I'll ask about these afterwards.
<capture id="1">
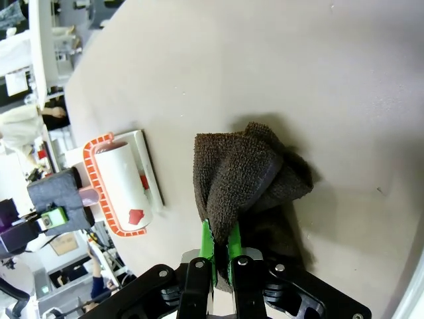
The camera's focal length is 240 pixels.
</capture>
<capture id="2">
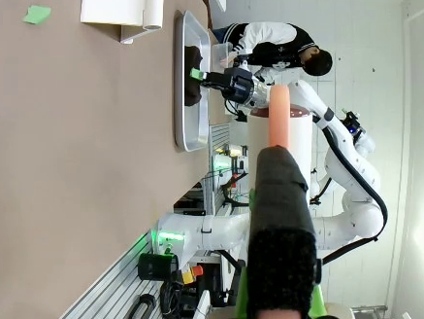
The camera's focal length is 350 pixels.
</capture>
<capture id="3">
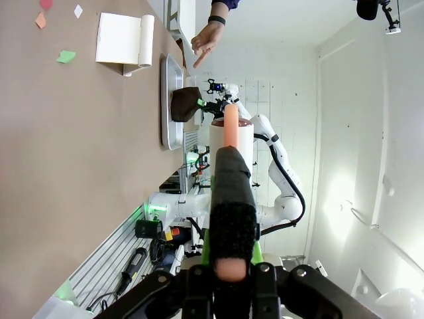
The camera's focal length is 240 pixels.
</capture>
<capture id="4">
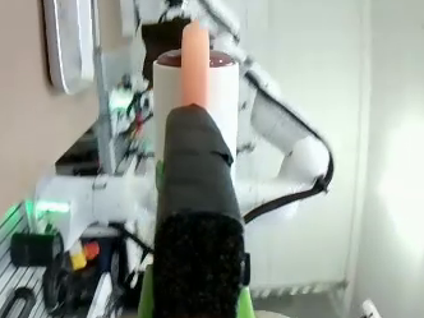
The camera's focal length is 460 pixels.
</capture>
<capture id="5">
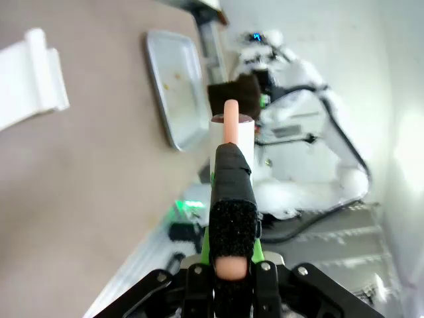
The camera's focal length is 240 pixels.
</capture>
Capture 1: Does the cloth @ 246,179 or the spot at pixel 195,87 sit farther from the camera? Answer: That's the spot at pixel 195,87.
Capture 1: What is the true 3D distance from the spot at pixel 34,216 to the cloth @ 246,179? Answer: I get 30.3 cm.
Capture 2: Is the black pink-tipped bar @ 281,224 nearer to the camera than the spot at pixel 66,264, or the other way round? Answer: Pretty sure it's the black pink-tipped bar @ 281,224.
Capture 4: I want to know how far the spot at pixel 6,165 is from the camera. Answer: Its depth is about 59.8 cm.
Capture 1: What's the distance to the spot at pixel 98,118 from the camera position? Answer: Looks like 39.7 cm.
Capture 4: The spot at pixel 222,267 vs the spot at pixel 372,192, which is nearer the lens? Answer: The spot at pixel 222,267 is closer.
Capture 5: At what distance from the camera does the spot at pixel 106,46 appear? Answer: Around 44.4 cm.
